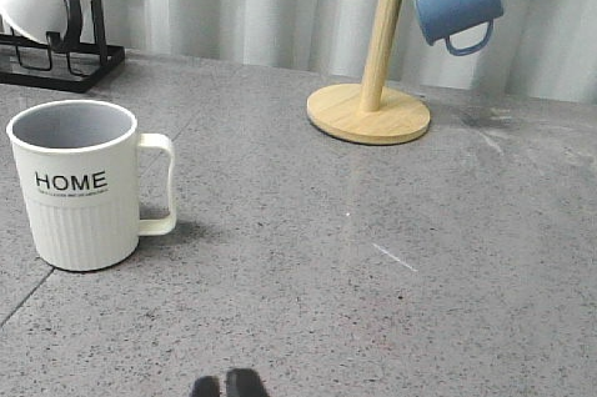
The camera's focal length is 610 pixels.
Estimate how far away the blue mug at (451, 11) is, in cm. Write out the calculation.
Physical size ≈ 7.3 cm
Edges: (416, 11), (503, 11)
Size in pixels = 503 - 416 = 87 px
Depth = focal length * physical size / size in pixels = 610 * 7.3 / 87 = 51.2 cm
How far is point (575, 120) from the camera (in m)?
0.659
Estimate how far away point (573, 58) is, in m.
0.719
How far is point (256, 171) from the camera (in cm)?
55.7
